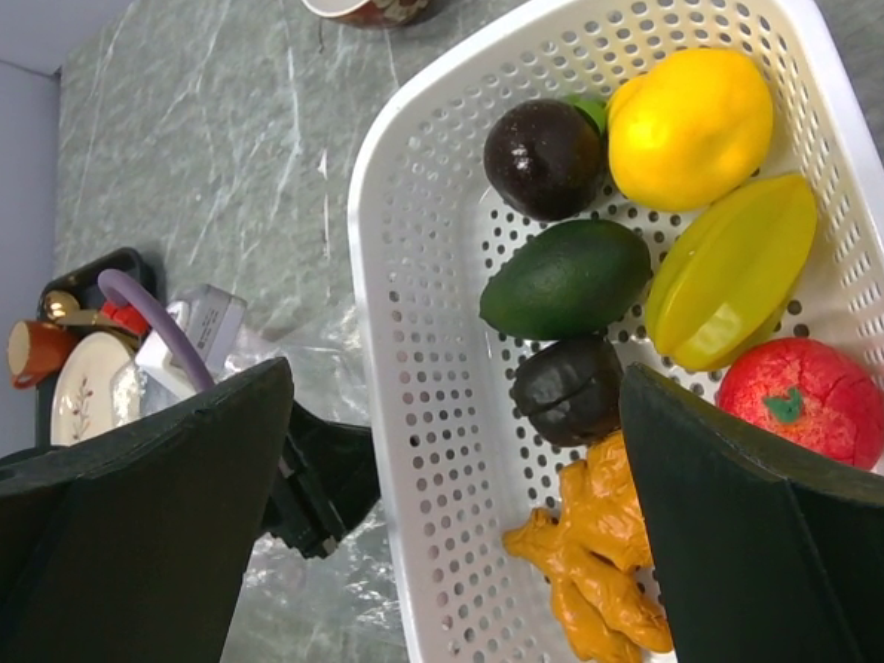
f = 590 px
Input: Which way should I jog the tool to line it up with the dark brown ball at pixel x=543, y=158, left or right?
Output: Right.
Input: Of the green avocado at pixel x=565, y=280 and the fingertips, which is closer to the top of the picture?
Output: The green avocado at pixel x=565, y=280.
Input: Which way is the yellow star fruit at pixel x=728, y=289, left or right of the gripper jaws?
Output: Right.
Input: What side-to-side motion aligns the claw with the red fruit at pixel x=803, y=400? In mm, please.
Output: Right by 129 mm.
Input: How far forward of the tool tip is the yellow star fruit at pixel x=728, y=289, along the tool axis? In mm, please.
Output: 81 mm.
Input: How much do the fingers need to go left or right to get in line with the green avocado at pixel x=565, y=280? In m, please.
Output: Right by 0.05 m.
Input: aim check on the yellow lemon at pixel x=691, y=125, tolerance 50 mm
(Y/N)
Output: N.
